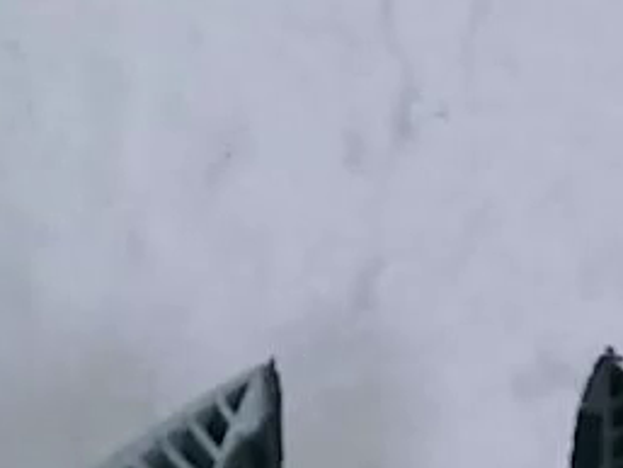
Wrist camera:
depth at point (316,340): 6.4 inches
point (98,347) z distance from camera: 6.5 inches
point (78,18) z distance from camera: 7.2 inches
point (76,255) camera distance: 6.7 inches
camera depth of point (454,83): 6.9 inches
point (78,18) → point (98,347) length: 2.2 inches
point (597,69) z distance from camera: 6.8 inches
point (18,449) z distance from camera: 6.4 inches
